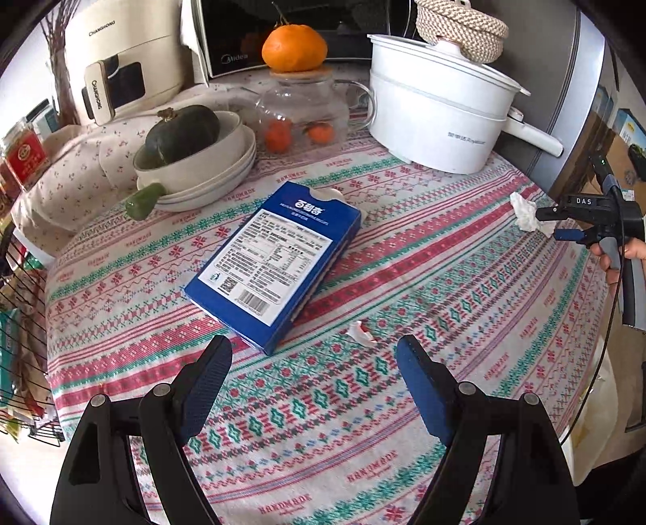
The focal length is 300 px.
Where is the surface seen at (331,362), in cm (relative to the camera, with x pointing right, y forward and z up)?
(1.2, 18.8, -6.9)

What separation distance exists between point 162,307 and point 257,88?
319 mm

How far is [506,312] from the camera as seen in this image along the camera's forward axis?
20.8 cm

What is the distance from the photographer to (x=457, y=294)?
0.220 m

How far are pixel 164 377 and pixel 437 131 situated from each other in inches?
15.67

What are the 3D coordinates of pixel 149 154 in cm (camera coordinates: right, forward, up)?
(-19.5, 22.3, 13.9)

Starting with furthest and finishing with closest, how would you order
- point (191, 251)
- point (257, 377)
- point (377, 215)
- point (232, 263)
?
point (377, 215) → point (191, 251) → point (232, 263) → point (257, 377)

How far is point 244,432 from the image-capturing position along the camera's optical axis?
153 mm

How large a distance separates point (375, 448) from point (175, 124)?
0.372m

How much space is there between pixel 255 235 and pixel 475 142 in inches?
11.95

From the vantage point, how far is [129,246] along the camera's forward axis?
0.247 m

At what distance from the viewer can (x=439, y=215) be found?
276 mm

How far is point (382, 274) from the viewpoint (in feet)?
0.757

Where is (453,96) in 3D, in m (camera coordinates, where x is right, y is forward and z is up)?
(0.160, 0.206, 0.206)

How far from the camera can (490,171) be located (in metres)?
0.340

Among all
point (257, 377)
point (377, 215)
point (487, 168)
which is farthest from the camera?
point (487, 168)

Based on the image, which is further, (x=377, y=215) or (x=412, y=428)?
(x=377, y=215)

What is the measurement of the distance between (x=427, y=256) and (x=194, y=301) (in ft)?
0.746

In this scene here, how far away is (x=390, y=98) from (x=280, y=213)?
0.718 ft

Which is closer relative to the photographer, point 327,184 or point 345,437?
point 345,437

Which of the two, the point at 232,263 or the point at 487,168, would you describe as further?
the point at 487,168

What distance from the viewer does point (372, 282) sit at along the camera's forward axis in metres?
0.226

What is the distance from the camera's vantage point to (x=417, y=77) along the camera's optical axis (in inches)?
8.31
